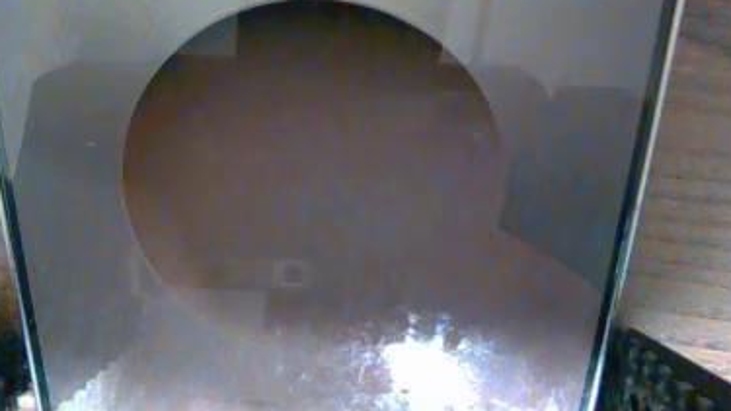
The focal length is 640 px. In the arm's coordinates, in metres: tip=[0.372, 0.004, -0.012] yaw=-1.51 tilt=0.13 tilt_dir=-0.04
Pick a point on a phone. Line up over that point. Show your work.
Phone: pixel (322, 82)
Where the gripper would land: (301, 365)
Error right in the image ≈ 0.002 m
Error up in the image ≈ 0.045 m
Image right, in the arm's axes = (cos(yaw), sin(yaw)) = (cos(-1.51), sin(-1.51)) = (0.061, -0.998)
Image up, in the arm's axes = (-sin(yaw), cos(yaw)) = (0.998, 0.061)
Move = error right * image right + error up * image up = 0.002 * (0.061, -0.998) + 0.045 * (0.998, 0.061) = (0.045, 0.001) m
Goal = tip + move = (0.372, 0.004) + (0.045, 0.001) = (0.417, 0.005) m
Length of the move = sqrt(0.045^2 + 0.001^2) = 0.045 m
Lined up already (within 0.02 m)? 0.045 >= 0.02, so no
